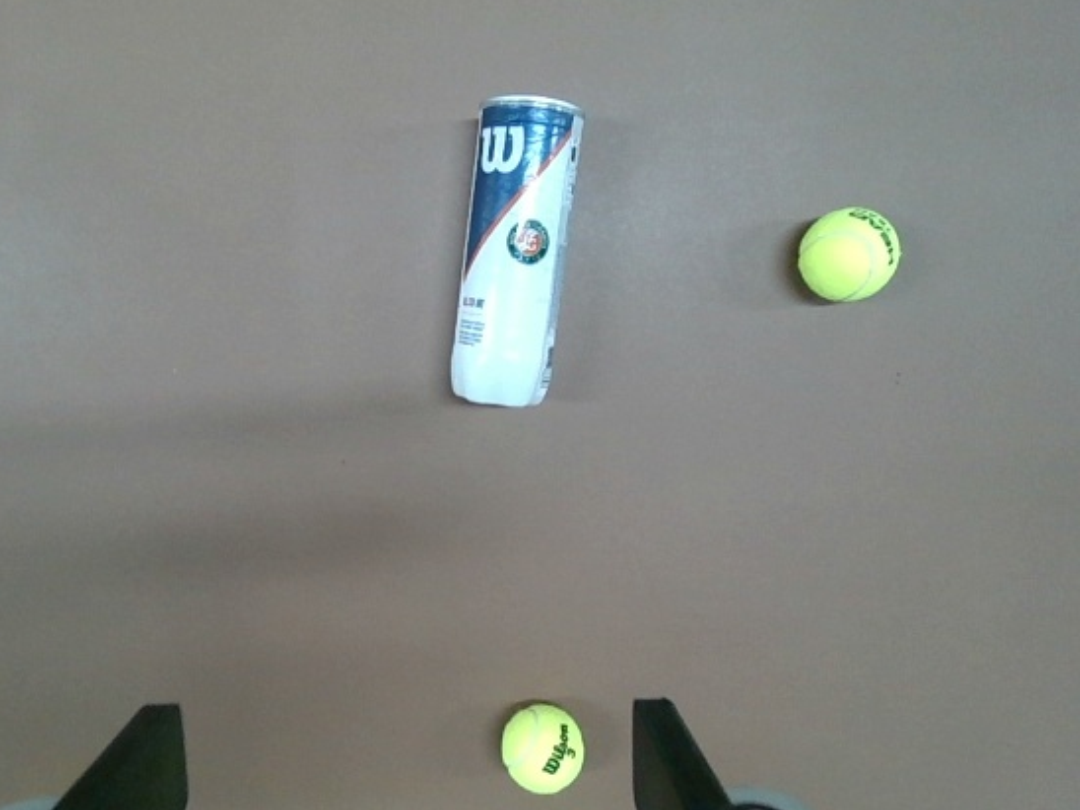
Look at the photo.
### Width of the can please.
7.1 centimeters

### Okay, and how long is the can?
21.4 centimeters

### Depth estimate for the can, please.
51.7 centimeters

